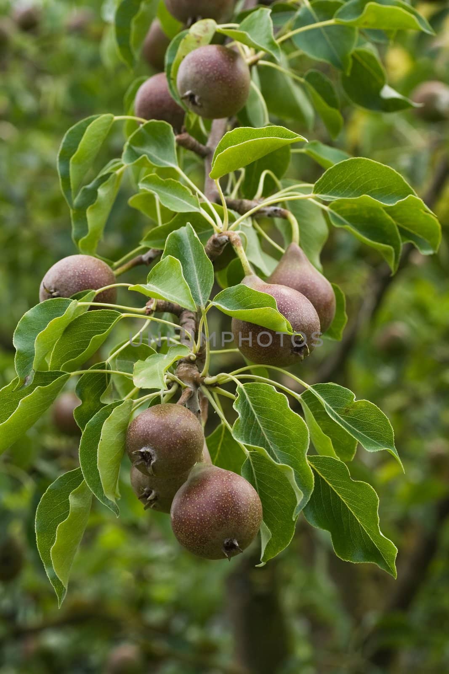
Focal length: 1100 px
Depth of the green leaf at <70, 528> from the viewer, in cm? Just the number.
50.3
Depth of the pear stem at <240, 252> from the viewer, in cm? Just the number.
52.3
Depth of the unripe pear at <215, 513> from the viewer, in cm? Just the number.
47.5
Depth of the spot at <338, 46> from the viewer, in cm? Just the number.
63.0
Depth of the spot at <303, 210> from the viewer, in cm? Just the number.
61.9
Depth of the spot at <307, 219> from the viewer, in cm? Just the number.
61.8
